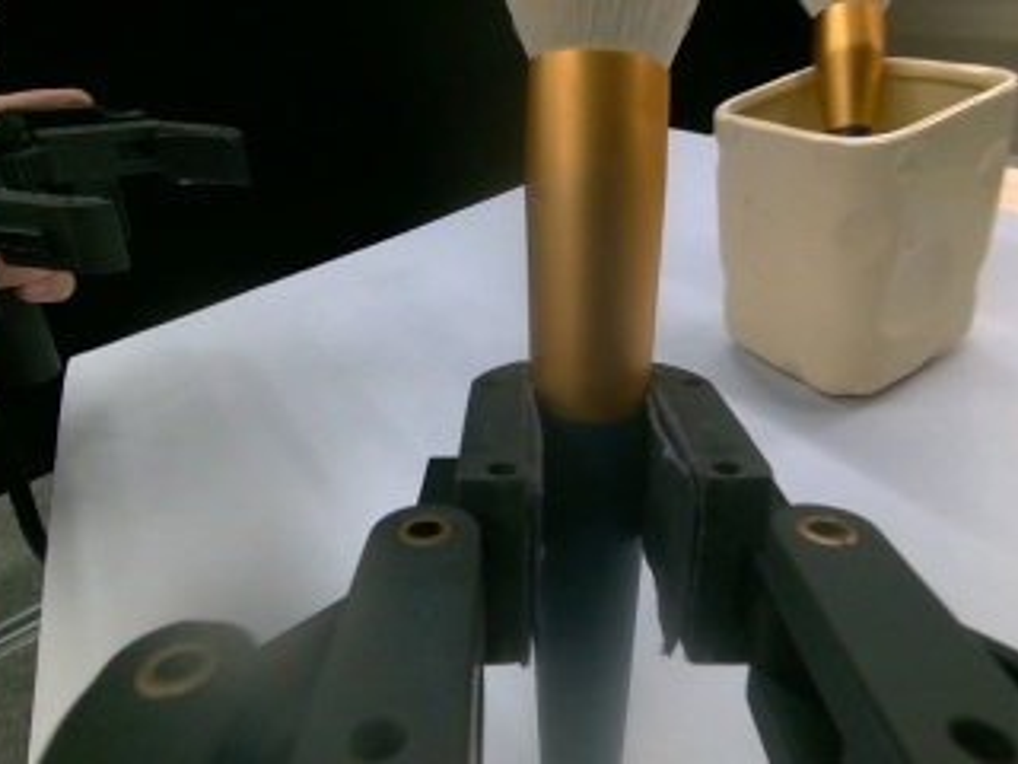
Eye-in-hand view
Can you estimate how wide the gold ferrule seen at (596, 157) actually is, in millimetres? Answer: 15
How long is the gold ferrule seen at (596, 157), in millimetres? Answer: 41
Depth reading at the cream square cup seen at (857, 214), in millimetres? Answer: 227
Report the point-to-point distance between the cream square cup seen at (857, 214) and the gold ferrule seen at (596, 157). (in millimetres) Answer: 186
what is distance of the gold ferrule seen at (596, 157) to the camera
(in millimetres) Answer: 74
